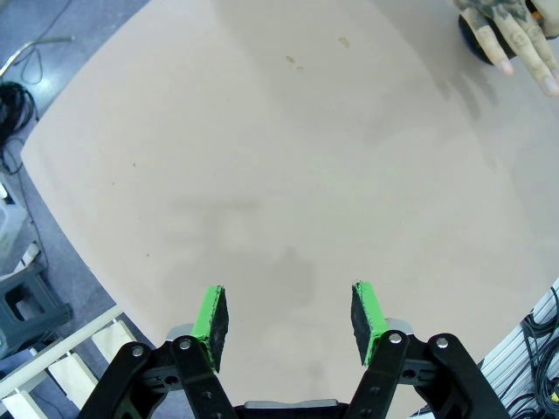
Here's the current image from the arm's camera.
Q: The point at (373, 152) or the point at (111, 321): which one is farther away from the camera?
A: the point at (111, 321)
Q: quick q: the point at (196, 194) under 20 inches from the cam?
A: yep
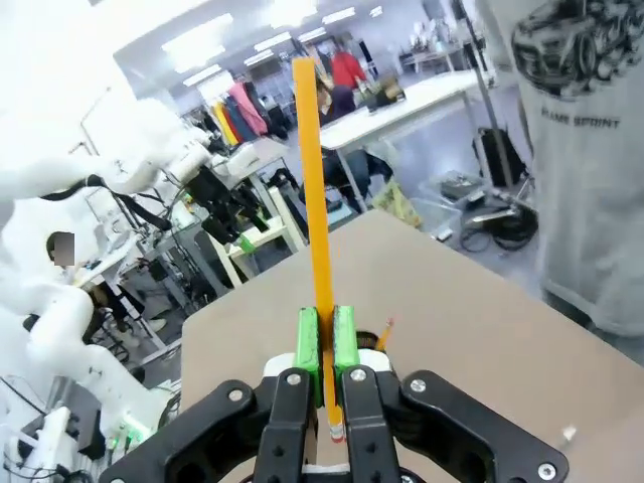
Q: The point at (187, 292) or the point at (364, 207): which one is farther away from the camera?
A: the point at (187, 292)
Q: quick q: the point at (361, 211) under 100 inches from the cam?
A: yep
